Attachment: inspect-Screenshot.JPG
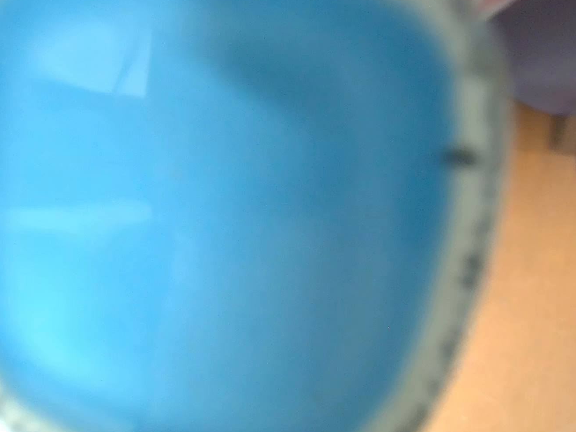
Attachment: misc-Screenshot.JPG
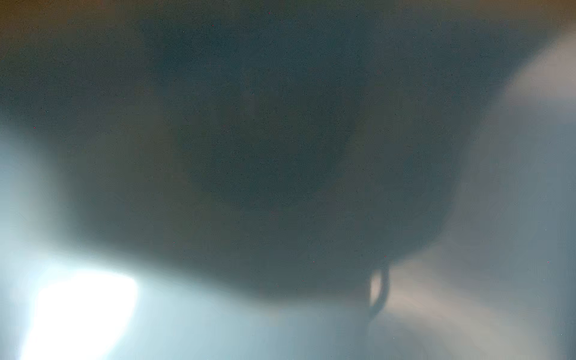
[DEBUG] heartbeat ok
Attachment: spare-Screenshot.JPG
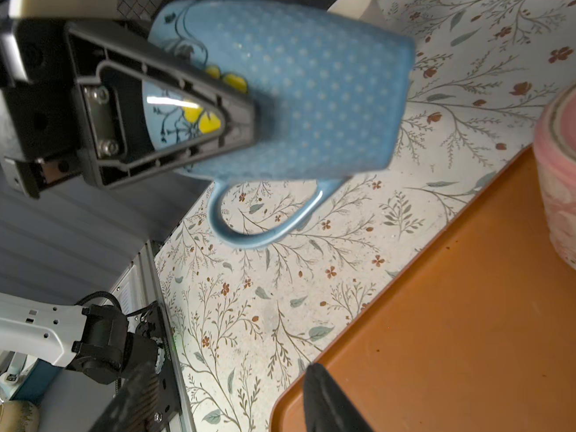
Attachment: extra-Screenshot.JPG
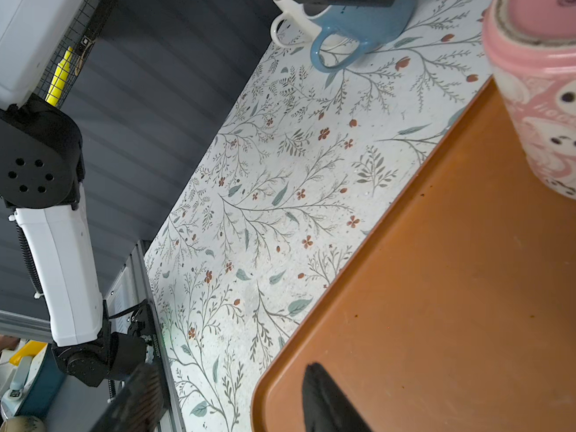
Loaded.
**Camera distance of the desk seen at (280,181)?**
Around 40.9 centimetres.

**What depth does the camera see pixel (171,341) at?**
43.2 centimetres.

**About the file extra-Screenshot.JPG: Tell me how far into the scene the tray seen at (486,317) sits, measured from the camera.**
Looks like 21.9 centimetres.

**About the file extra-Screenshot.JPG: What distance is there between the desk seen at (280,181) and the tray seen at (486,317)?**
25.6 centimetres or so.

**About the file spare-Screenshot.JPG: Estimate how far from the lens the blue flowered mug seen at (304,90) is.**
It's roughly 11.4 centimetres from the lens.

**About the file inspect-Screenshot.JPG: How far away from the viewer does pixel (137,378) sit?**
It's about 6.7 centimetres away.

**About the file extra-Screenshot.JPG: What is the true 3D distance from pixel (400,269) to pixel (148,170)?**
Best guess: 56.6 centimetres.

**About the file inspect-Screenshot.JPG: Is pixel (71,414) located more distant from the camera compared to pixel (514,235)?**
Nope

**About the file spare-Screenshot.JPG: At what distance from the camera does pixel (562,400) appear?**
The depth is 23.3 centimetres.

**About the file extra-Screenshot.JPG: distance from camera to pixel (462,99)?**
About 29.1 centimetres from the camera.

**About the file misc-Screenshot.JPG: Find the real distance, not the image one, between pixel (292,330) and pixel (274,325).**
The distance is about 1.0 centimetres.

